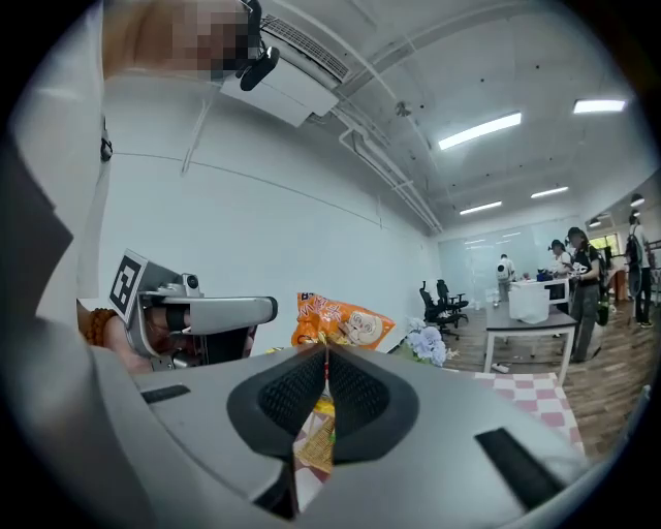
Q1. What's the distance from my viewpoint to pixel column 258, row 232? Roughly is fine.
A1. Approximately 113 cm

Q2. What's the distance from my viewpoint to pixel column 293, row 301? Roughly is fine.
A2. Approximately 125 cm

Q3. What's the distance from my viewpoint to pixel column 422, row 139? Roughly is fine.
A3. Approximately 151 cm

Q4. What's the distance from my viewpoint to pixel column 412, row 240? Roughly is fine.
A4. Approximately 335 cm

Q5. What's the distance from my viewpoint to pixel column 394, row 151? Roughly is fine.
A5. Approximately 206 cm

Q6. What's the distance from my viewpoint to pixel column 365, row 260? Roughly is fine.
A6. Approximately 197 cm

